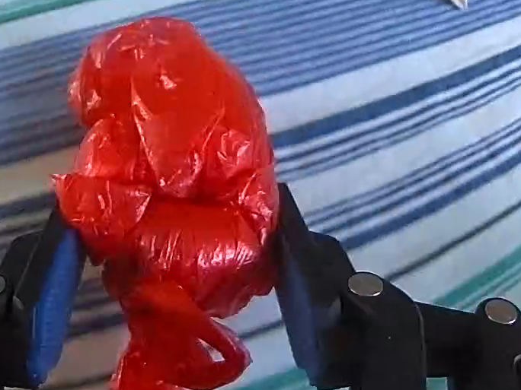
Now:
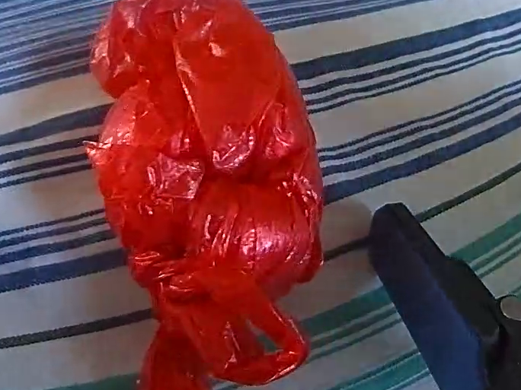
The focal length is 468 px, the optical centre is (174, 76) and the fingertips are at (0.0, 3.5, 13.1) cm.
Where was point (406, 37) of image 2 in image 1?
[347, 109]
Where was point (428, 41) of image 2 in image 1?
[372, 111]
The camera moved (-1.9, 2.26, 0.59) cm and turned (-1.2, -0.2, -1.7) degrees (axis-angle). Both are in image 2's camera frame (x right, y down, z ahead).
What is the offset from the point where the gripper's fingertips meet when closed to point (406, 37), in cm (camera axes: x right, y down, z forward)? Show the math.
Same point in image 1: (347, 109)
Lens distortion: too large to triangulate
Estimated depth ~ 14.3 cm
Right of the camera ~ 7.8 cm
Down from the camera ~ -1.3 cm
Offset = (right, down, depth) - fingertips = (7.8, -1.3, 14.3) - (0.0, 3.5, 13.1) = (7.8, -4.8, 1.2) cm
Is that point where the fingertips would close? no
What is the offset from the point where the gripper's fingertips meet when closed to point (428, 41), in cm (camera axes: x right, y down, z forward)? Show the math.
Same point in image 1: (372, 111)
Lens distortion: too large to triangulate
Estimated depth ~ 14.2 cm
Right of the camera ~ 8.6 cm
Down from the camera ~ -1.2 cm
Offset = (right, down, depth) - fingertips = (8.6, -1.2, 14.2) - (0.0, 3.5, 13.1) = (8.6, -4.7, 1.1) cm
Is that point where the fingertips would close? no
